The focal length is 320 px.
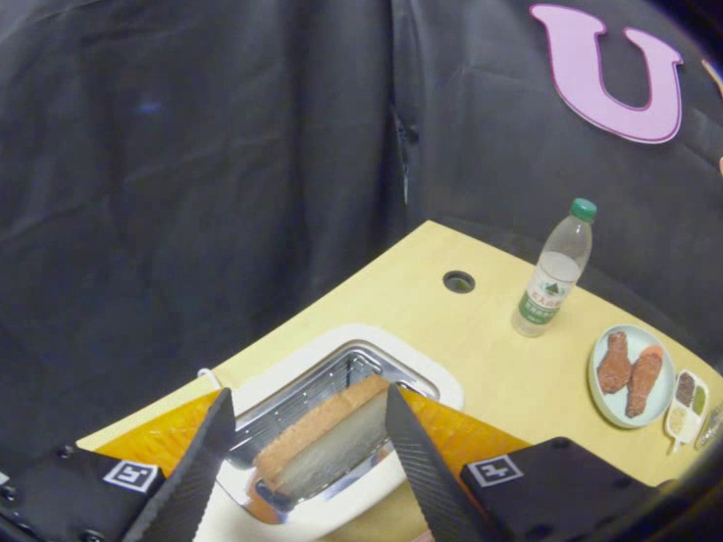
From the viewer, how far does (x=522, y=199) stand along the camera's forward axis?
1.875 feet

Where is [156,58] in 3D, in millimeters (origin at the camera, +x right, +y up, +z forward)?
(-288, 371, 299)

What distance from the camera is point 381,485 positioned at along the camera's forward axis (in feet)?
0.434

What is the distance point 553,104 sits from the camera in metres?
0.409

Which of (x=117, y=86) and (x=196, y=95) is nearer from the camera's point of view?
(x=117, y=86)

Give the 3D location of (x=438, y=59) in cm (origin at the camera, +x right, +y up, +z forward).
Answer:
(16.5, 45.2, 46.5)

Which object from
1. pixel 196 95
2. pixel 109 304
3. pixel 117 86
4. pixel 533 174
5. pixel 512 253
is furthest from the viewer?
pixel 512 253

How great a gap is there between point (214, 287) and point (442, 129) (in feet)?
1.888

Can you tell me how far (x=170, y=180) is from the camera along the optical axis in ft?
1.404

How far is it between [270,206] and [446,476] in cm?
57.0

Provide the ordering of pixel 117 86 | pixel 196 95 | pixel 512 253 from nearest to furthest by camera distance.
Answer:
pixel 117 86, pixel 196 95, pixel 512 253

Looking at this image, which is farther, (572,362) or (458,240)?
(458,240)

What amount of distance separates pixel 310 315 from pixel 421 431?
1.204 feet

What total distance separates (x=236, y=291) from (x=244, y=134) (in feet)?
1.139

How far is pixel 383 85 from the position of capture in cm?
53.1

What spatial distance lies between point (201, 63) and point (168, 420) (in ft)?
1.756

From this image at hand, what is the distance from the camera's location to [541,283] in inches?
14.29

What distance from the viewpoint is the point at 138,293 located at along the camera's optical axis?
46.8cm

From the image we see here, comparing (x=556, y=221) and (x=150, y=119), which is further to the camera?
(x=556, y=221)

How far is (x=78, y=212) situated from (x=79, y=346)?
0.968 ft

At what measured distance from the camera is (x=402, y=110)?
59.0 cm

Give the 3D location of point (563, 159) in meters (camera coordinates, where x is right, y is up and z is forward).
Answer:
(0.378, 0.227, 0.467)

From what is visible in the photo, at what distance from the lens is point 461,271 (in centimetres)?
51.9
